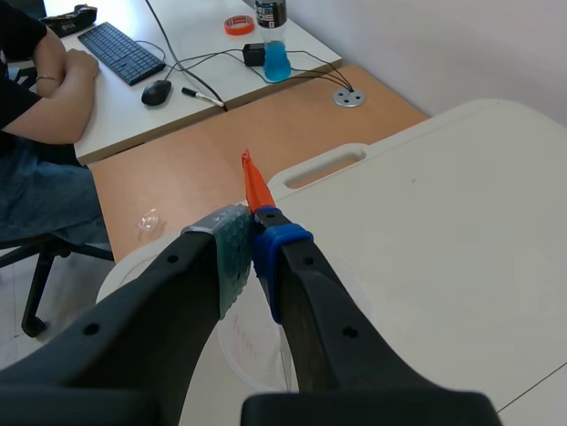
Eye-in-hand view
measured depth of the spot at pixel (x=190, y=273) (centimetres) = 8.8
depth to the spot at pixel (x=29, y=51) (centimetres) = 99.9
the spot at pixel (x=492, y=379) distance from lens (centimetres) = 26.4
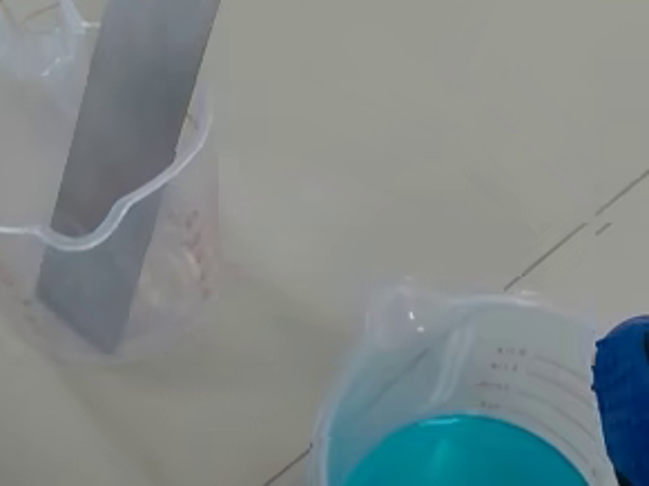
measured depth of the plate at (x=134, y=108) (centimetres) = 25.9
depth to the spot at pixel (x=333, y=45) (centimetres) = 41.9
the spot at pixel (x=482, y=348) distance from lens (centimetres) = 23.3
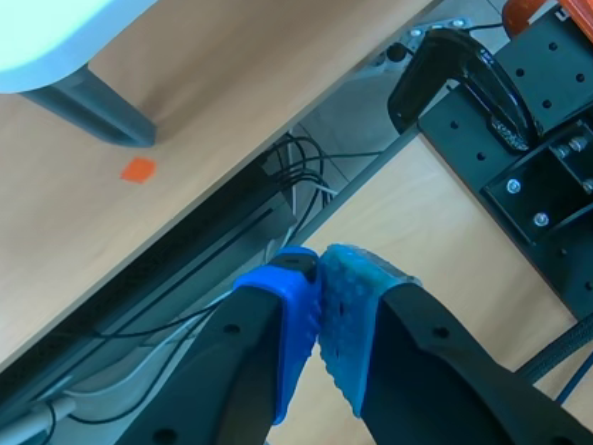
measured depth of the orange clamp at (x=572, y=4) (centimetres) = 40.7
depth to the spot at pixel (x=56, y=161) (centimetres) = 44.8
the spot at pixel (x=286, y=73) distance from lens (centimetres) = 44.5
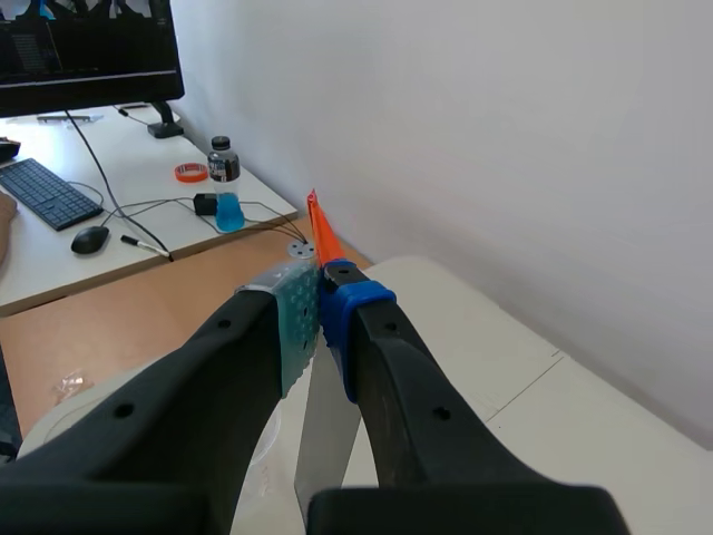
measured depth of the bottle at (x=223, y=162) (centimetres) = 96.1
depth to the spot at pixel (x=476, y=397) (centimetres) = 48.7
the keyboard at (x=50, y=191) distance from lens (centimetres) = 113.8
